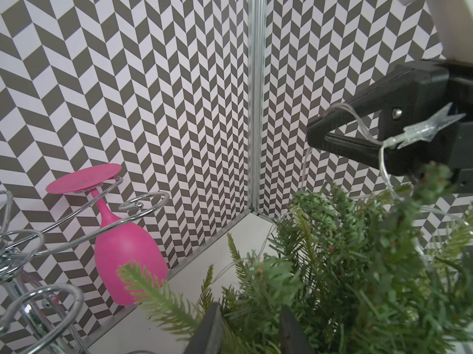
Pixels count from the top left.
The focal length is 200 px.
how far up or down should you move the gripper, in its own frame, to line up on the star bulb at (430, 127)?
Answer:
The gripper should go 6.2 centimetres up.
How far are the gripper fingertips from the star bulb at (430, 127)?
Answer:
I estimate 15.2 centimetres.
